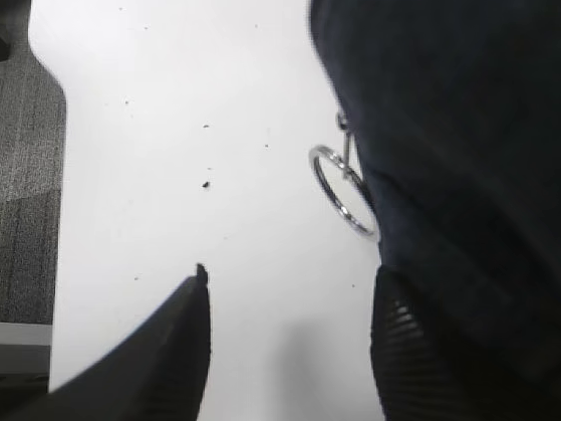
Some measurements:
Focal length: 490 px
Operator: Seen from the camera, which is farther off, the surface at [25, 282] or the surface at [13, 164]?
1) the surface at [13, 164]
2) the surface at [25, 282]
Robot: 1)
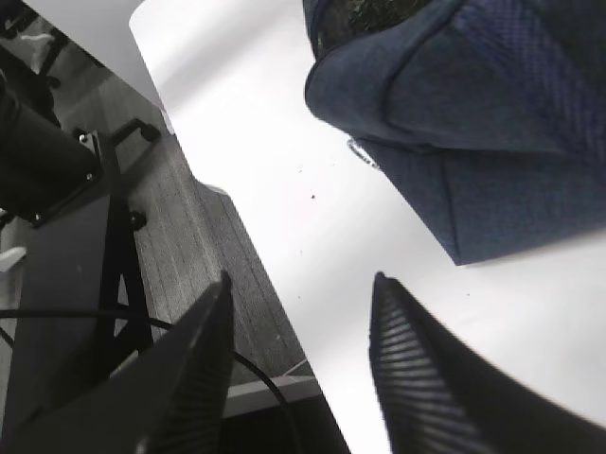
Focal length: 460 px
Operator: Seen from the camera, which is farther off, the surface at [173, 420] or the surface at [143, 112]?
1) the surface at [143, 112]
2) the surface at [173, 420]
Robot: 1)
